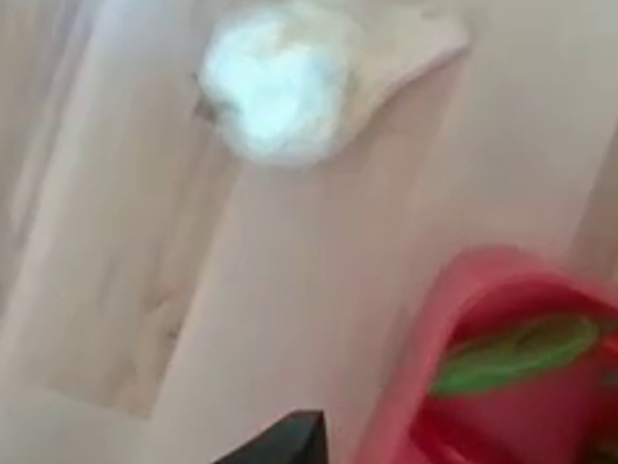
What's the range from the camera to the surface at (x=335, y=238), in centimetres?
Roughly 22.7 cm from the viewpoint.
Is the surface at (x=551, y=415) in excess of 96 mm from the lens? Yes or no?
yes
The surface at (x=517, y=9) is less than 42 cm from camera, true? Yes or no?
yes
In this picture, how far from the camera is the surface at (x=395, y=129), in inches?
I'd say 8.7 in.
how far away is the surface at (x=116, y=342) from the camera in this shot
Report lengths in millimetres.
Its depth is about 235 mm.
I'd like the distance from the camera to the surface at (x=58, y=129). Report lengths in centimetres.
Depth: 22.5 cm.
